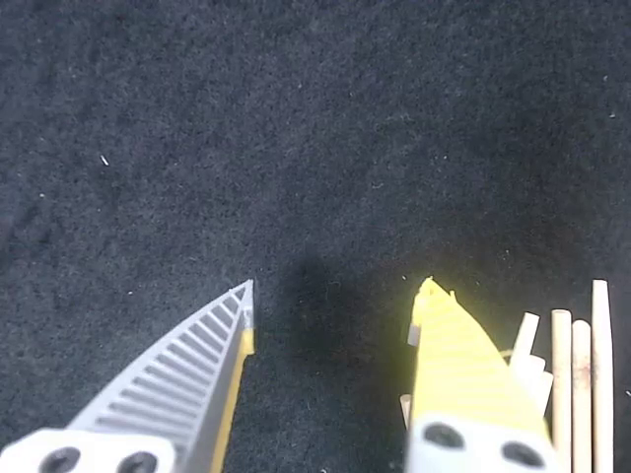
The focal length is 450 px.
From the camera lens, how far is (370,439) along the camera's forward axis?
150mm

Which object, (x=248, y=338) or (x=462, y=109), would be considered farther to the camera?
(x=462, y=109)

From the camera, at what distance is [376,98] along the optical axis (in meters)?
0.141

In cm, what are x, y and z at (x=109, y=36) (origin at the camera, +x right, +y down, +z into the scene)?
(-5.8, -5.8, 13.5)

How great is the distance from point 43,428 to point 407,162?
14.4cm

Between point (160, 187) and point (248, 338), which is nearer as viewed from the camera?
point (248, 338)

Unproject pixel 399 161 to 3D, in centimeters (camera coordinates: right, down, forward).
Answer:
(3.1, -2.2, 14.3)

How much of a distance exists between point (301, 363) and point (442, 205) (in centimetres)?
6.9

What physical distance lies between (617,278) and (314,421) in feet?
0.368

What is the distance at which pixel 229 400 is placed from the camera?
97 mm

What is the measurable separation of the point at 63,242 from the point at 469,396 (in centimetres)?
12.2

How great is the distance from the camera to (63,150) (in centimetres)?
13.7

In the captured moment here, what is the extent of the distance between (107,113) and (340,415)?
121 mm

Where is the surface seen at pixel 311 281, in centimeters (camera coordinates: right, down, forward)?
(0.2, 1.6, 14.4)

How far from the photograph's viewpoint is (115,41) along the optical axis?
135 mm

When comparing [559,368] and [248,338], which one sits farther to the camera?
[559,368]

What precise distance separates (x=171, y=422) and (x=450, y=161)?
11.1 cm

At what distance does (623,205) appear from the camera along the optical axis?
0.488 ft

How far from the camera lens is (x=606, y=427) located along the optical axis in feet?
0.492

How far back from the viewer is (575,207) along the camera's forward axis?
5.83 inches

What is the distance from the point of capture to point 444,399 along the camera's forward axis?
0.081m
